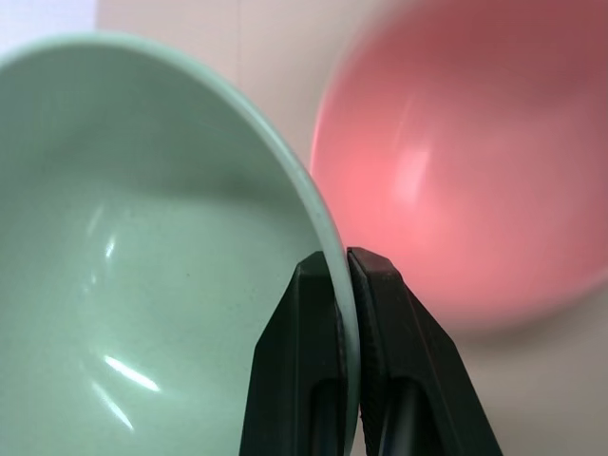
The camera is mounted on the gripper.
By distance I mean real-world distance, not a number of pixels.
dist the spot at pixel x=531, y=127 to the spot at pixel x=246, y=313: 14.8 centimetres
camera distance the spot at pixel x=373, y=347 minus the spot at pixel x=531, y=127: -10.3 centimetres
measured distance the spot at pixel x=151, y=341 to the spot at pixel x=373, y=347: 9.5 centimetres
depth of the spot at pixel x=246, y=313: 11.6 centimetres
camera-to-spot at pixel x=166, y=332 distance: 12.8 centimetres
